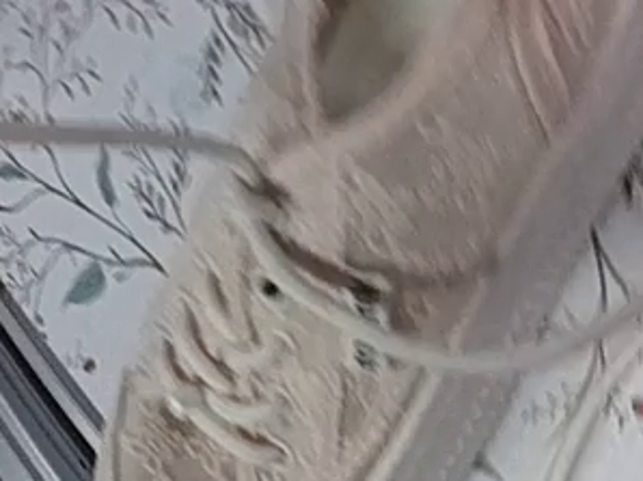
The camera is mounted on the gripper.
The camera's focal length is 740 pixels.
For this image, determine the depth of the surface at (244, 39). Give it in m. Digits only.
0.248
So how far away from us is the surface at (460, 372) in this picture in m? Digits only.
0.159
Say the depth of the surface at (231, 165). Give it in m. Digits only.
0.163
